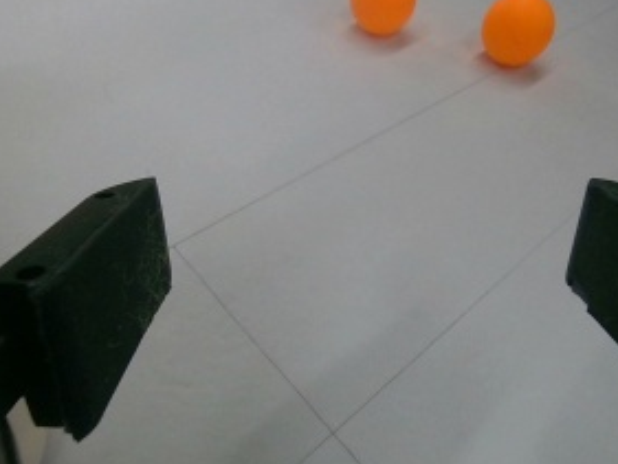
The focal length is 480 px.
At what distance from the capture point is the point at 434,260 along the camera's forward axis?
18.3 centimetres

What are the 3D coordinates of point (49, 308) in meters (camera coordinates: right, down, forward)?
(-0.034, 0.010, 0.065)

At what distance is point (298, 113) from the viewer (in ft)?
0.80

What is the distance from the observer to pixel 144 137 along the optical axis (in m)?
0.23

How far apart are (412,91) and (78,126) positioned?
169 millimetres

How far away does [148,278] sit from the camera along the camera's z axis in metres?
0.09

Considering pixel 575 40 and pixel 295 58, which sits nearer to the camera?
pixel 295 58

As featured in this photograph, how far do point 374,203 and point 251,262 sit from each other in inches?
2.33

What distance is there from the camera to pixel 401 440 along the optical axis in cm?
13.8

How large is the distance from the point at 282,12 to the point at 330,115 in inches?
4.44

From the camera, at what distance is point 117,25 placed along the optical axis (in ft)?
0.97

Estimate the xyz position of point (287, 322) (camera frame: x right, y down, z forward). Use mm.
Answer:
(-7, 31, 164)

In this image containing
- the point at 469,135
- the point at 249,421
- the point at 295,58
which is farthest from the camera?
the point at 295,58

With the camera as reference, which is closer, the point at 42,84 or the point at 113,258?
the point at 113,258

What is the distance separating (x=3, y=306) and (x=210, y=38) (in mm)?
255

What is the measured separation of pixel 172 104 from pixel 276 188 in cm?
7.9

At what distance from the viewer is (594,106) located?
259mm

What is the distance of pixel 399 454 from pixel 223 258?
0.09 m

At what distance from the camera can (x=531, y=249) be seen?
0.19 meters

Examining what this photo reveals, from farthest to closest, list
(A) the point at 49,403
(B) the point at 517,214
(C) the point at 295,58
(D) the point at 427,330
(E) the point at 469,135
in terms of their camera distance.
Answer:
(C) the point at 295,58, (E) the point at 469,135, (B) the point at 517,214, (D) the point at 427,330, (A) the point at 49,403

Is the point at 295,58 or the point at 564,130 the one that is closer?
the point at 564,130

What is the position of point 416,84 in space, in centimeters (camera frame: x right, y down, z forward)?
(6.0, -8.2, 26.4)

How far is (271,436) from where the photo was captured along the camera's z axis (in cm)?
13.8
